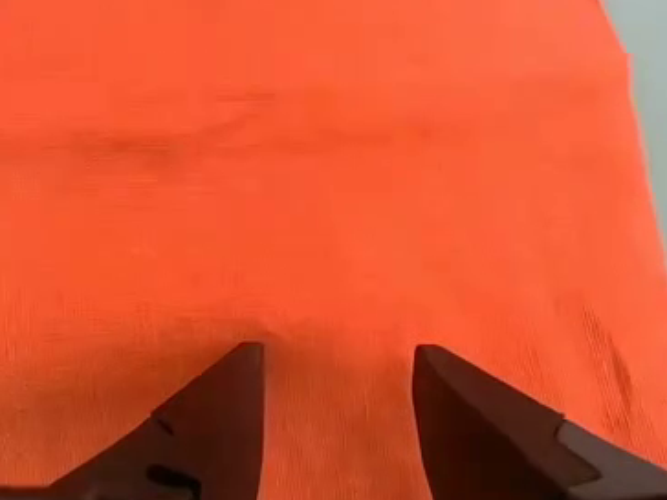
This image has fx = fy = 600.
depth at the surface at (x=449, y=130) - 135 mm
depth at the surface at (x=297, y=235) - 124 mm
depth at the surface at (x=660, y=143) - 147 mm
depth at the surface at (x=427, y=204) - 131 mm
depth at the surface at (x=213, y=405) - 76 mm
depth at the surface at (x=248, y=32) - 132 mm
